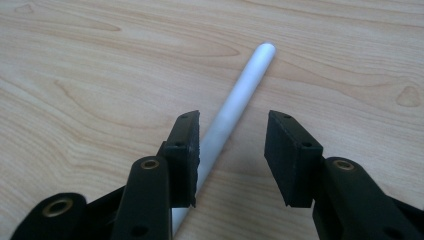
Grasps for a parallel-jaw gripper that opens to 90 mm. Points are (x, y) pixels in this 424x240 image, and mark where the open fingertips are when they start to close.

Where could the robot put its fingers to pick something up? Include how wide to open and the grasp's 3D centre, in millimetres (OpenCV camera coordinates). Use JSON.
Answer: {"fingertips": [[209, 97], [260, 121]], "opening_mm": 35, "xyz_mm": [14, -7, 133]}

